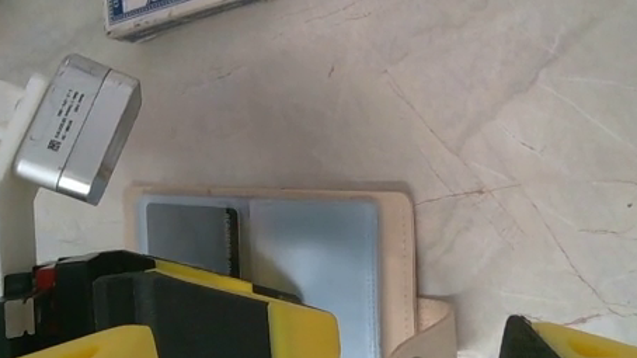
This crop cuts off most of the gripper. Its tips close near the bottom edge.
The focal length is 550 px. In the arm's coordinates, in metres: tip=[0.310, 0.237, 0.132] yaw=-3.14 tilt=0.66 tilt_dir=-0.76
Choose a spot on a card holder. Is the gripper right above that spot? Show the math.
Card holder: at (418, 340)
Going straight down, the gripper lands at: (494, 233)
Offset right in the image ≈ -0.019 m
Offset up in the image ≈ -0.033 m
Image right, in the arm's axes = (cos(yaw), sin(yaw)) = (cos(-3.14), sin(-3.14)) = (-1.000, -0.002)
Image up, in the arm's axes = (-sin(yaw), cos(yaw)) = (0.002, -1.000)
Move = offset right * image right + offset up * image up = -0.019 * (-1.000, -0.002) + (-0.033) * (0.002, -1.000) = (0.019, 0.033) m
Target = tip + move = (0.310, 0.237) + (0.019, 0.033) = (0.329, 0.270) m
Length of the move = sqrt(0.019^2 + 0.033^2) = 0.038 m
Lined up (within 0.02 m)? 0.038 >= 0.02, so no
